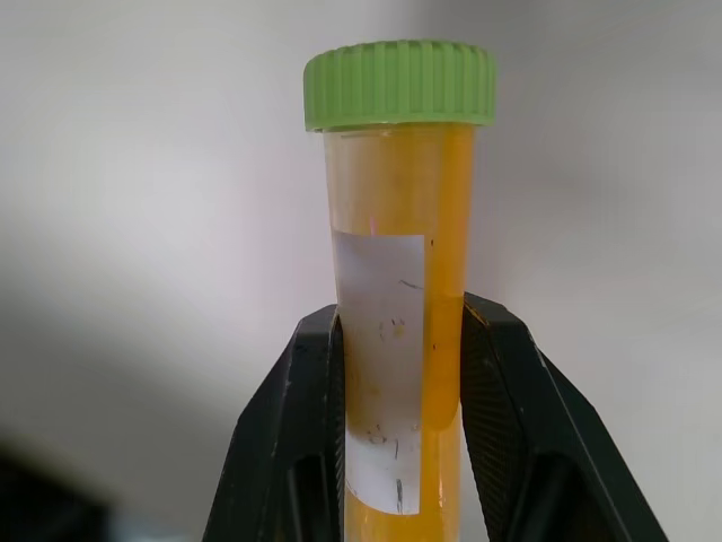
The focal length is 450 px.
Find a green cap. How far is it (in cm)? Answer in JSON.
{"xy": [410, 79], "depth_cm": 6.3}
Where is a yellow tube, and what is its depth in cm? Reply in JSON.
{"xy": [399, 177], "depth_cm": 6.9}
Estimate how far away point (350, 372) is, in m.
0.085
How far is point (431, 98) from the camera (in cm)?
6.4
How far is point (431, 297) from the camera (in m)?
0.076
